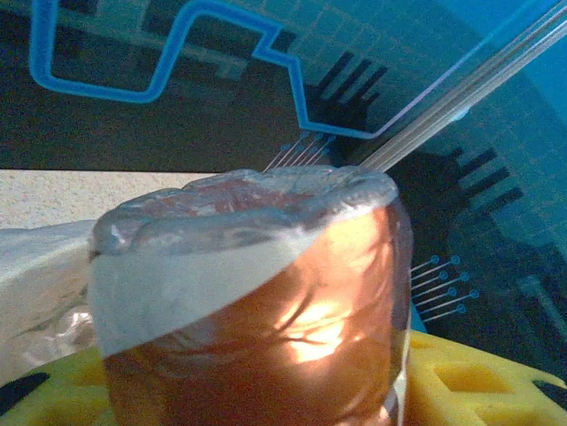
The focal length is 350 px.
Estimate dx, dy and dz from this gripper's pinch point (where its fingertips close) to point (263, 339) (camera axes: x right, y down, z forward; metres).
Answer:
(-0.004, -0.017, -0.046)

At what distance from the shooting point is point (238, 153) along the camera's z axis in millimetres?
600

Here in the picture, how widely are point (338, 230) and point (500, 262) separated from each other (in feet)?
2.356

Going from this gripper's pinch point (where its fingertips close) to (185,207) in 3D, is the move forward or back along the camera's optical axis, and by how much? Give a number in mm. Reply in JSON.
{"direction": "back", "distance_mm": 25}

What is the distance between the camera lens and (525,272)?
614mm

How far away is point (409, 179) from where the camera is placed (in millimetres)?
774

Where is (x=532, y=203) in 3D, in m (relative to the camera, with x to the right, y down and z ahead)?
(0.440, -0.016, 0.602)

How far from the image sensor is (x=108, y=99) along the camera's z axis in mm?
400

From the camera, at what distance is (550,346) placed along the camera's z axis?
59.0 centimetres

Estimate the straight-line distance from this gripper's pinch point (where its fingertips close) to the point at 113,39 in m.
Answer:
0.363

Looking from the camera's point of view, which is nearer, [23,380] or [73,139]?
[23,380]

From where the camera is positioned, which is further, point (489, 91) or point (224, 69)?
point (489, 91)

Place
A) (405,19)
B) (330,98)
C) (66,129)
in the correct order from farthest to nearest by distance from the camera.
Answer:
1. (330,98)
2. (405,19)
3. (66,129)

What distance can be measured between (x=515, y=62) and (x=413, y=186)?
291mm

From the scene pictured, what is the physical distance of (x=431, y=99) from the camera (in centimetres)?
67.6

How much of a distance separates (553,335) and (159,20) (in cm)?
75.4

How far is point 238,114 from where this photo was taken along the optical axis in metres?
0.508

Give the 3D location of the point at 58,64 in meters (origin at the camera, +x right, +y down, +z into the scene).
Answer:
(-0.224, -0.147, 0.340)

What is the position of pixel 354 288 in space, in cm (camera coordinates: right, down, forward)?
(1.1, 1.2, 5.3)

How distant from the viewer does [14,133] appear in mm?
391

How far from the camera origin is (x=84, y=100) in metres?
0.388

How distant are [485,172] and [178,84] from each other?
574 mm

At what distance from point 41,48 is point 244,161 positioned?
351 millimetres

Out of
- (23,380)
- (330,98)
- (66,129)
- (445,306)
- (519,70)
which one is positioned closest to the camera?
(23,380)

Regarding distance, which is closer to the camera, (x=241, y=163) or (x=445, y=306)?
(x=241, y=163)

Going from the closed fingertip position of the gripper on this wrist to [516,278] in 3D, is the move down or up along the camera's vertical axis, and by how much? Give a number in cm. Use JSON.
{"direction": "down", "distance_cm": 8.6}

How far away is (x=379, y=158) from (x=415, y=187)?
4.15 inches
